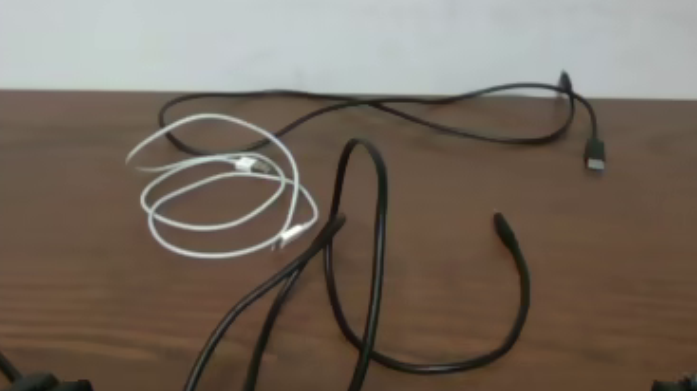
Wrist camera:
Work out whether the spot at column 145, row 101 or the spot at column 236, row 298 is the more distant one. the spot at column 145, row 101
In this picture, how far from the camera is the spot at column 399, row 327? 0.341 metres
How far back from the lens is the spot at column 139, row 65? 0.614 metres
What distance separates the spot at column 601, row 232 from the camera? 0.417 metres
Is the spot at column 682, row 166 less than 0.4 metres out from the lens? (Y/N) N
Work out how far the spot at column 397, row 238 is from the camera's viewpoint. 0.413 metres
What distance is there between the spot at column 682, row 166 and the spot at column 139, row 65? 0.506 metres
